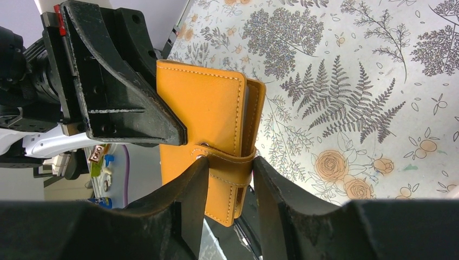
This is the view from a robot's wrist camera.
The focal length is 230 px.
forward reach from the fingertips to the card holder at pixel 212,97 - 2.3 cm.
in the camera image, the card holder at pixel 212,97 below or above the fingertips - Above.
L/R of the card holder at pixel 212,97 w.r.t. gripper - Left.
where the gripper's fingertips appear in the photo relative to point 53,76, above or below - Below.
